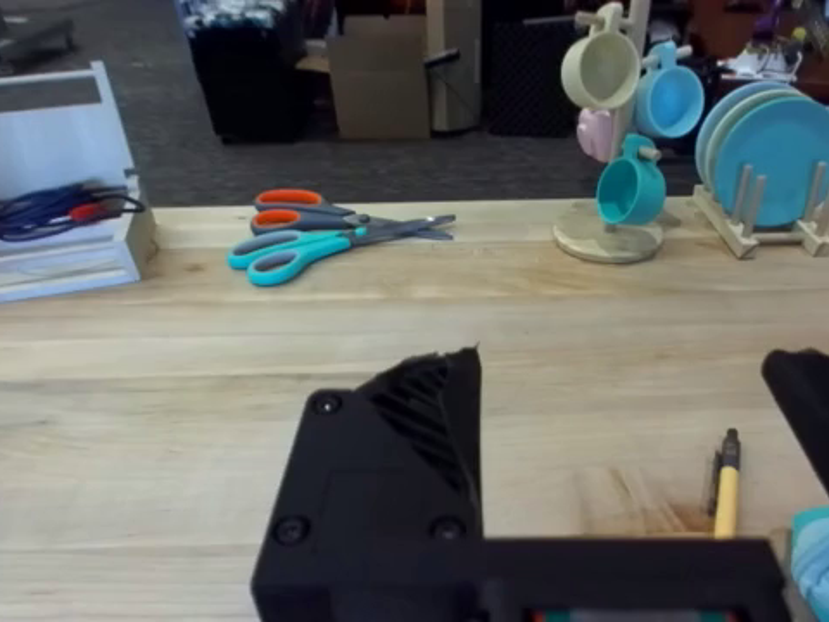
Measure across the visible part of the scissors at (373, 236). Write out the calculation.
True size ≈ 21.1 cm
Endpoints: (233, 268), (455, 218)
Size in the image = √((455 - 233)² + (268 - 218)²) = 228 px
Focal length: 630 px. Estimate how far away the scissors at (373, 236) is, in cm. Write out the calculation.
Depth = focal length · true size / size in the image = 630 · 21.1 / 228 = 58.3 cm
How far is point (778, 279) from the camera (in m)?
0.536
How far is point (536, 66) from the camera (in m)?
3.046
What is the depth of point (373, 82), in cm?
305.3
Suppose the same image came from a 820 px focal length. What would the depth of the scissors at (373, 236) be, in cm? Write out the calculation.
Depth = focal length · true size / size in the image = 820 · 21.1 / 228 = 75.9 cm
